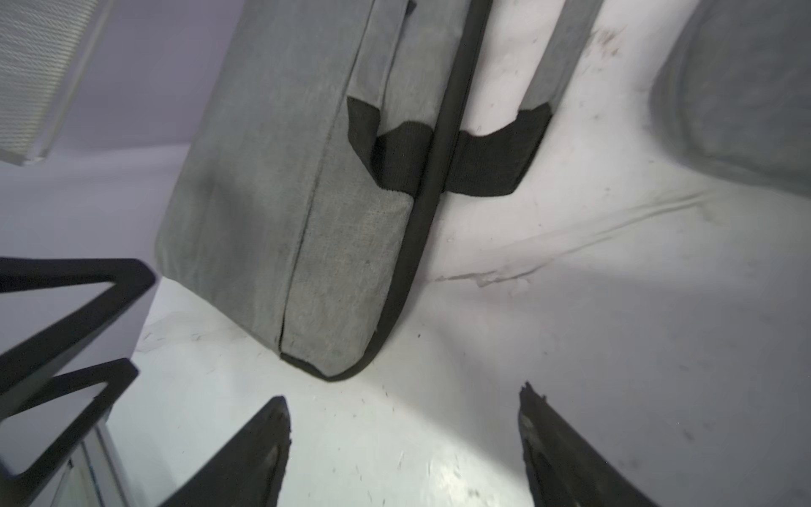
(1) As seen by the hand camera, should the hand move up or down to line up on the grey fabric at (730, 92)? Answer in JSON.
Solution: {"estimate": "up"}
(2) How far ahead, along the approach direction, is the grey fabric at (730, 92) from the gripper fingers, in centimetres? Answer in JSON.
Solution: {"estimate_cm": 4.5}
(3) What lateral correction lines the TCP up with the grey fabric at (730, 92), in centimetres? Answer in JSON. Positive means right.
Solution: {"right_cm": 11.0}
